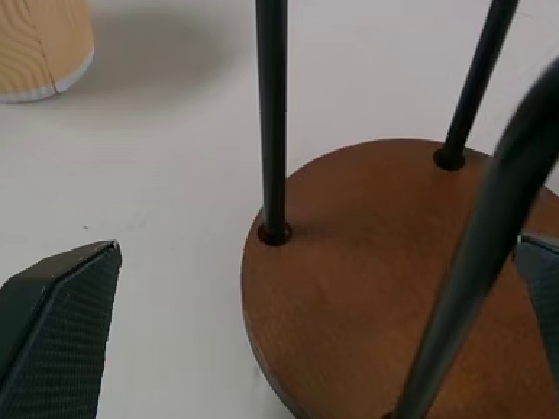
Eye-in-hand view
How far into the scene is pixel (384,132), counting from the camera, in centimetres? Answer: 21.1 centimetres
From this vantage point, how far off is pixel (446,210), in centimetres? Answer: 18.3 centimetres
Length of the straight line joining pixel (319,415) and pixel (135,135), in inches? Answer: 4.6 inches
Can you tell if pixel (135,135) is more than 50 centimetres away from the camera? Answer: no
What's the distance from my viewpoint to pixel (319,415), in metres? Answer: 0.145 metres
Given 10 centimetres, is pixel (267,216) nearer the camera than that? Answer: no
